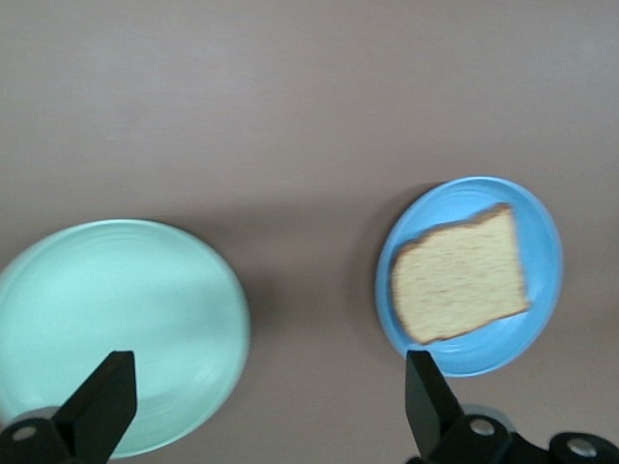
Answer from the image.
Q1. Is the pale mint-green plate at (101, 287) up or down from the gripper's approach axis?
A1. Down

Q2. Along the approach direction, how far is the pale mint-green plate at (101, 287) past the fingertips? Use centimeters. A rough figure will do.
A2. About 21 cm

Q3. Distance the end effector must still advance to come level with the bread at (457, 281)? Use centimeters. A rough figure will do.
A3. About 28 cm

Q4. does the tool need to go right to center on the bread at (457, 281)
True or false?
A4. True

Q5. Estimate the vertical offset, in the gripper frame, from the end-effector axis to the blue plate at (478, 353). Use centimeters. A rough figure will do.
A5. Down by 13 cm

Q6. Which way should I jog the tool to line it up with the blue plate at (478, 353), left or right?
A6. Right

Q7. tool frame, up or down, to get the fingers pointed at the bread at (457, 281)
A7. Down

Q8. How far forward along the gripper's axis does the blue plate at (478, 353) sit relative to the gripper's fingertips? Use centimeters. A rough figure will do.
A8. About 29 cm

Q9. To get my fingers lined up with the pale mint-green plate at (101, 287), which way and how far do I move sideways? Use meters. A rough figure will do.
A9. Left by 0.16 m

